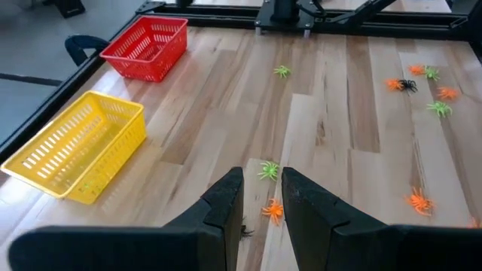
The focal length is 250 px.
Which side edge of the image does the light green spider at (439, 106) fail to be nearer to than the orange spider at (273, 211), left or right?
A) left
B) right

A

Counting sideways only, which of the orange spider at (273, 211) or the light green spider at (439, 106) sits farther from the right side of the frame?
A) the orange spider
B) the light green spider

A

